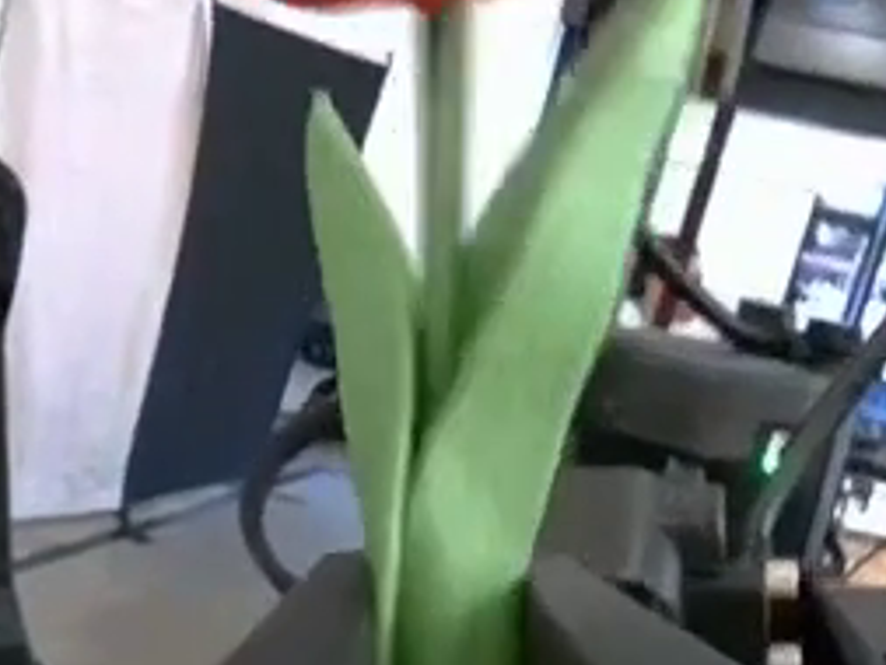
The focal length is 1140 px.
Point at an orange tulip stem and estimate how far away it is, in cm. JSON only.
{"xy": [446, 26], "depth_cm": 10.0}
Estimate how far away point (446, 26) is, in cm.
10.0
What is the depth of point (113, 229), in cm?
319.6
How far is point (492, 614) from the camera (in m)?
0.097
